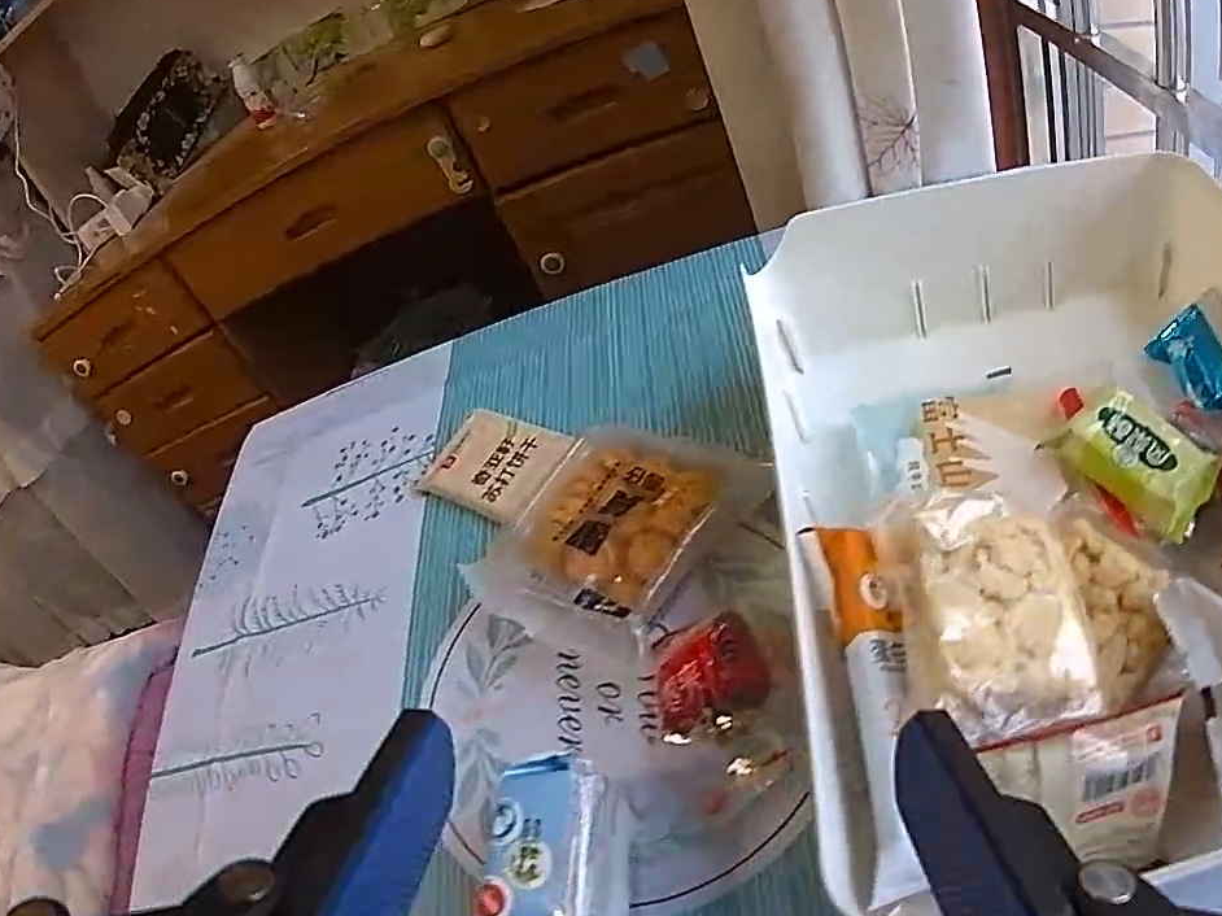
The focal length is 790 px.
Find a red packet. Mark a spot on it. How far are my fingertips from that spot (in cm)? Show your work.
Where the fingertips would meet: at (681, 731), depth ~ 12.9 cm
Red packet: at (716, 671), depth ~ 29.6 cm
Forward = object depth - fingertip depth = 29.6 - 12.9 = 16.7 cm
Right of the fingertips ~ 1.5 cm
Down from the fingertips ~ 2.3 cm
Total distance = sqrt(forward**2 + right**2 + down**2) = sqrt(16.7**2 + 1.5**2 + 2.3**2) = 16.9 cm
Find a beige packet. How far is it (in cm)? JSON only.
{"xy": [494, 456], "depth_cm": 44.3}
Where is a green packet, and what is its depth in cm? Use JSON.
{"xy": [1138, 449], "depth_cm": 27.1}
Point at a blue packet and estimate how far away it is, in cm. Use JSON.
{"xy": [1198, 358], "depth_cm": 31.0}
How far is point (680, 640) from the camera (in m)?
0.318
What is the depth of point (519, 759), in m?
0.336
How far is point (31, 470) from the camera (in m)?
1.081
